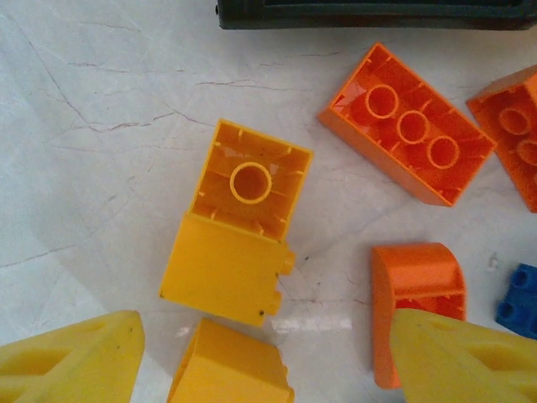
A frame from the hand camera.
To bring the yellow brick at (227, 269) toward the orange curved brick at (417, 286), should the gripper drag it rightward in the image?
yes

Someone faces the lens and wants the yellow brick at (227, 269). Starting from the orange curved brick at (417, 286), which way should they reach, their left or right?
right

